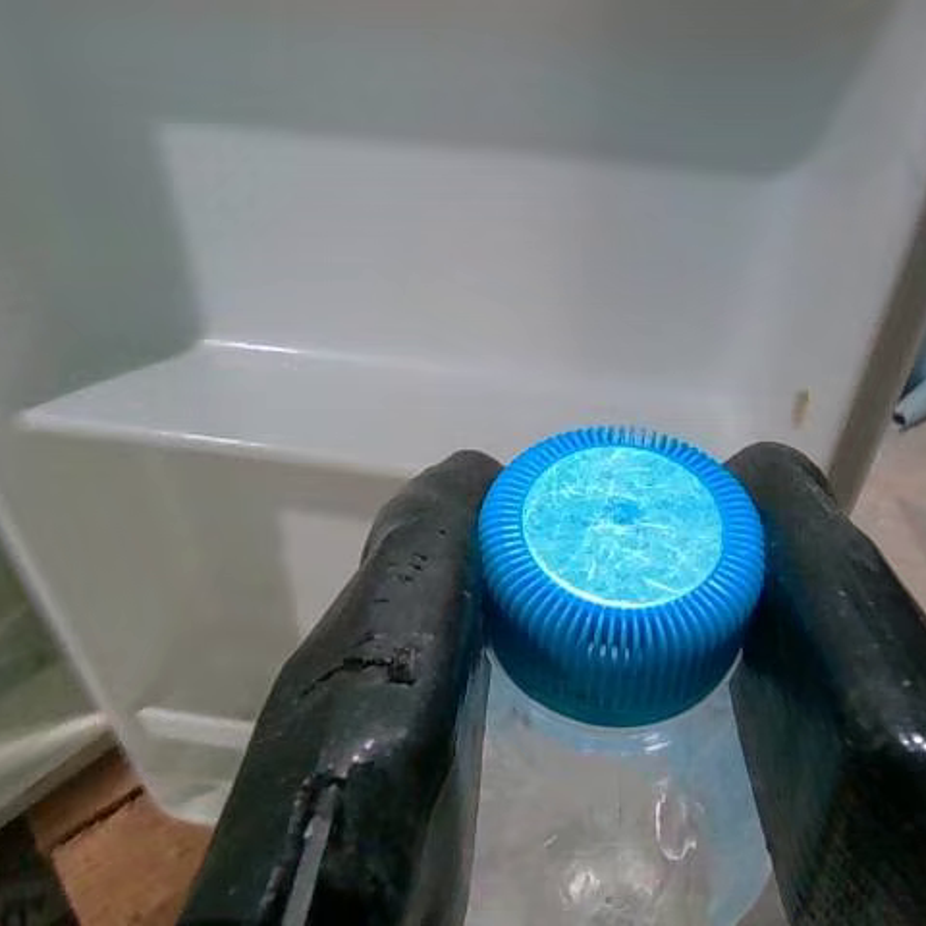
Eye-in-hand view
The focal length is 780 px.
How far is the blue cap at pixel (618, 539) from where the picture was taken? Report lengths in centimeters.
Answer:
7.8
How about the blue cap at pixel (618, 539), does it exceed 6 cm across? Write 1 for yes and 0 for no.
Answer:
0
